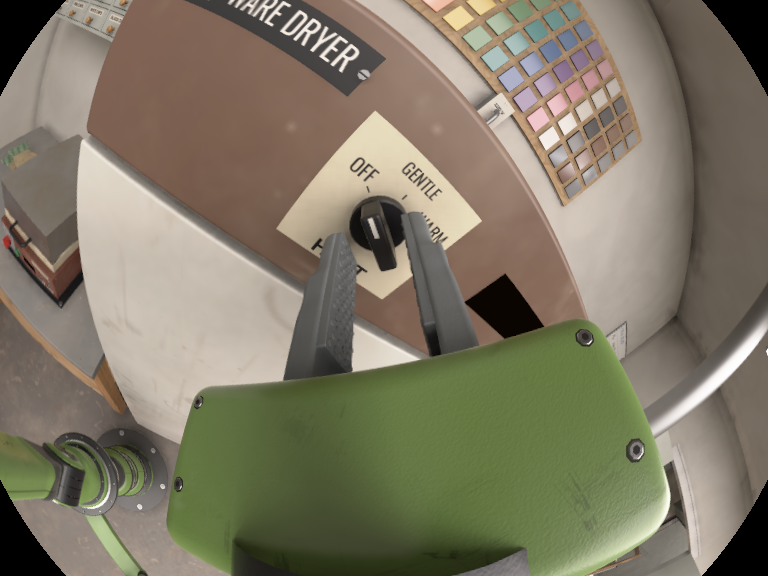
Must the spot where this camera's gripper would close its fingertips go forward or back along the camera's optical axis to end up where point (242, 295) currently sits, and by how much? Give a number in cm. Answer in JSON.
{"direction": "forward", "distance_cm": 3.9}

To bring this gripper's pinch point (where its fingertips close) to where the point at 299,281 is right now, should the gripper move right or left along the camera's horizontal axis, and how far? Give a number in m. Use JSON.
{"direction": "left", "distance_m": 0.060}

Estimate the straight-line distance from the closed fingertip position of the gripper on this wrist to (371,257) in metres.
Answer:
0.027

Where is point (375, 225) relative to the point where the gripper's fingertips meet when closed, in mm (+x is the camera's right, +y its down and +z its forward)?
(0, 4, -23)

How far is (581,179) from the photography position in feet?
2.180

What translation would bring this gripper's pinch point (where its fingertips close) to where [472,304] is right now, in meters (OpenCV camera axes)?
(0.074, 0.047, 0.056)

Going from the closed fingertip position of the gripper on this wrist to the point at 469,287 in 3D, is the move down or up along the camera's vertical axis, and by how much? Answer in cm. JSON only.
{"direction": "down", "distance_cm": 3.3}

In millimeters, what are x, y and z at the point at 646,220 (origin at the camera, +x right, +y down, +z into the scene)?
(1269, -326, 755)

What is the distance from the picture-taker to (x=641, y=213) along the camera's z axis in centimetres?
73.5

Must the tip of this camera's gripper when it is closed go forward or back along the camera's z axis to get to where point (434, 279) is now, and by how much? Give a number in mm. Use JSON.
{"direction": "back", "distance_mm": 61}

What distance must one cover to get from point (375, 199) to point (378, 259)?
0.032 metres

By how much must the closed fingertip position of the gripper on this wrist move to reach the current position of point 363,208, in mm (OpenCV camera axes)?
(-6, -7, -16)

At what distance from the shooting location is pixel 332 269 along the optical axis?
10.4cm

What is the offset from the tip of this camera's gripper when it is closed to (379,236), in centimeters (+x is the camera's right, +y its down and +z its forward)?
(0.2, 0.9, -1.9)

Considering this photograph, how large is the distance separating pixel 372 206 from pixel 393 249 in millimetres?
26

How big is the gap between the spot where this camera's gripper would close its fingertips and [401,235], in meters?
0.015

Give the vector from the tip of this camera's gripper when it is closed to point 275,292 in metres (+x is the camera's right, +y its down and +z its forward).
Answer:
(-0.076, 0.037, 0.038)

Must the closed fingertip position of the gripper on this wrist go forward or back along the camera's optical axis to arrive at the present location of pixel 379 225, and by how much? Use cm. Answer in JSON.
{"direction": "back", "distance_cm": 2.3}

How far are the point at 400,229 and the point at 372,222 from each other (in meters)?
0.029

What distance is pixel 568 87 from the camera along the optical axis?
0.458 meters
